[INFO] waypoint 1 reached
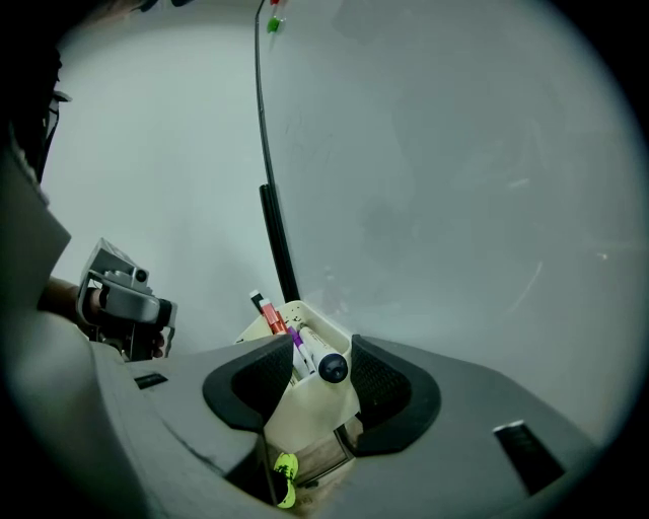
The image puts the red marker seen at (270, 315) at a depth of 0.16m.
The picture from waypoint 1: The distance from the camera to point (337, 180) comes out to 0.09m.
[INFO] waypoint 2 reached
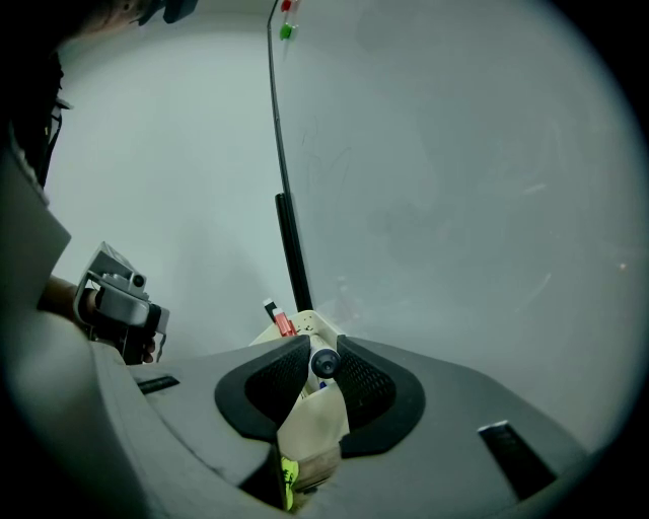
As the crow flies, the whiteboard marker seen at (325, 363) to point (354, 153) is 0.12m.
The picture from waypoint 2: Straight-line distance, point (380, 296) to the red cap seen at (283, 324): 0.13m.
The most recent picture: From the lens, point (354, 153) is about 0.07m away.
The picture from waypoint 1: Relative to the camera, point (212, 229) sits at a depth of 0.49m.
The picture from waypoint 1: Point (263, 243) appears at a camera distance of 0.59m.
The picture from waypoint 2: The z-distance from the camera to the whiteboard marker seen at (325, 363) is 0.09m.
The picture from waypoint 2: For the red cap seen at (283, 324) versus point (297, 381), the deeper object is the red cap seen at (283, 324).
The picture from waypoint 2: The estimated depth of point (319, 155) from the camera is 0.10m.
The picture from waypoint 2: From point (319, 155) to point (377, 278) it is 0.09m.
